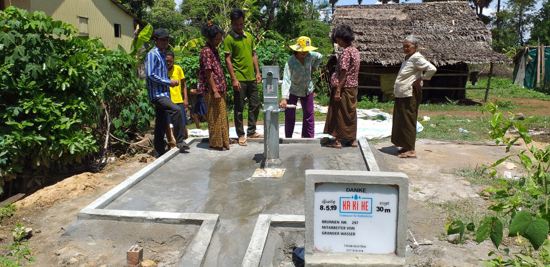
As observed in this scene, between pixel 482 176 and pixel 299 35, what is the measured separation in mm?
17857

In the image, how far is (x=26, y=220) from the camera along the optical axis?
4.29 metres

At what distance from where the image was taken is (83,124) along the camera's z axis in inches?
234

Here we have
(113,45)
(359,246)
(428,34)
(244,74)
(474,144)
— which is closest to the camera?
(359,246)

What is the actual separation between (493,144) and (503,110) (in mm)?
6587

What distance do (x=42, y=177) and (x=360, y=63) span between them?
38.2ft

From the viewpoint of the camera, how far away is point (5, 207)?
4.59 metres

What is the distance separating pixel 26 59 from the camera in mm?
5035

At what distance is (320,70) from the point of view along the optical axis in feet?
54.9

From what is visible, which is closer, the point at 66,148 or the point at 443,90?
the point at 66,148

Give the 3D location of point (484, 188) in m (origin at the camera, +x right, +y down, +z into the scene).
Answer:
(2.55, 0.67, 5.07)

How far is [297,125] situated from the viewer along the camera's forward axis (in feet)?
31.4

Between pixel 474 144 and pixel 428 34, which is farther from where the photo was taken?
pixel 428 34

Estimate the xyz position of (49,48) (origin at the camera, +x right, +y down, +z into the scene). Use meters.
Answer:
(-2.86, -1.08, 5.29)

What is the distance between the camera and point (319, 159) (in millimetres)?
5609

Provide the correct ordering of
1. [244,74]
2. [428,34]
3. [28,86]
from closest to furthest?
1. [28,86]
2. [244,74]
3. [428,34]

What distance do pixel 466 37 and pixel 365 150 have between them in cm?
1150

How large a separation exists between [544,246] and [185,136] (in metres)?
5.25

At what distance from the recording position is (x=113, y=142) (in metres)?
7.03

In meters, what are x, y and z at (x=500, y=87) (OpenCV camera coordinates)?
(11.65, -2.36, 21.58)

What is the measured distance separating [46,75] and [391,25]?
13449mm

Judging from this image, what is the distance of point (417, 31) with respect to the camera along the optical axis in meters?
15.6

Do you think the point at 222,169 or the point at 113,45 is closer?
the point at 222,169
